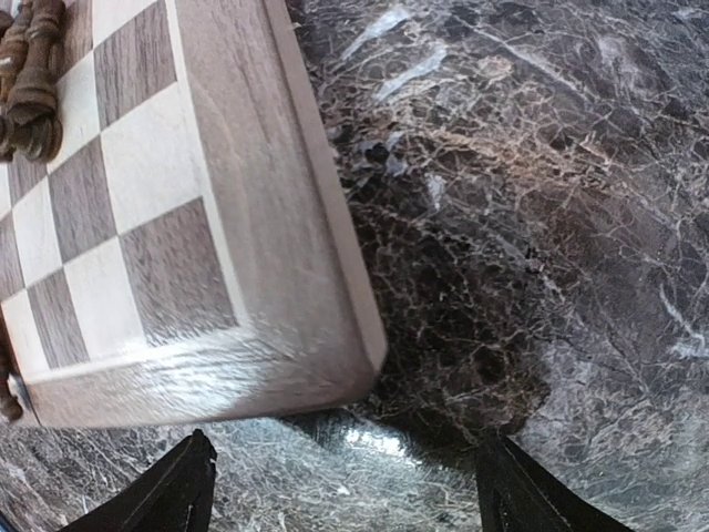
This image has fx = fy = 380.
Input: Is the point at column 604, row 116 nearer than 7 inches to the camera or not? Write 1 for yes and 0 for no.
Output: 1
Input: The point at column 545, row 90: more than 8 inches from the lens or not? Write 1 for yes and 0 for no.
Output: 0
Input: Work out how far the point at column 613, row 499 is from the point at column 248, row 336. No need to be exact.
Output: 5 inches
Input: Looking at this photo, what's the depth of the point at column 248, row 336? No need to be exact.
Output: 3 inches
